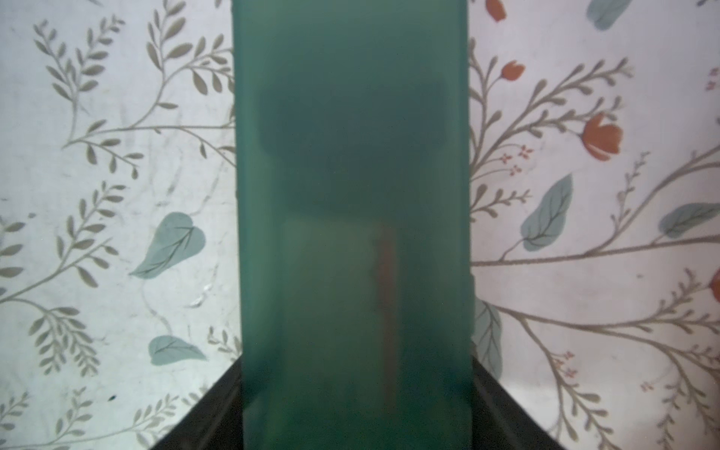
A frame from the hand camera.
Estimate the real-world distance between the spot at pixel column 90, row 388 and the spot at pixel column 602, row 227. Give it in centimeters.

Roughly 21.3 centimeters in a straight line.

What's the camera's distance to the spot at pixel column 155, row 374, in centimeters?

10.1 centimeters.

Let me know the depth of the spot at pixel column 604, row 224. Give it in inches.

Estimated at 3.9 inches.

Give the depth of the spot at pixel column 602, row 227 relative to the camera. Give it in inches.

Maybe 3.9 inches.

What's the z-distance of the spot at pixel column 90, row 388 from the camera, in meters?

Approximately 0.102 meters.

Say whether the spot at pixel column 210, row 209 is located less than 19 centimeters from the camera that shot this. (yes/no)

yes

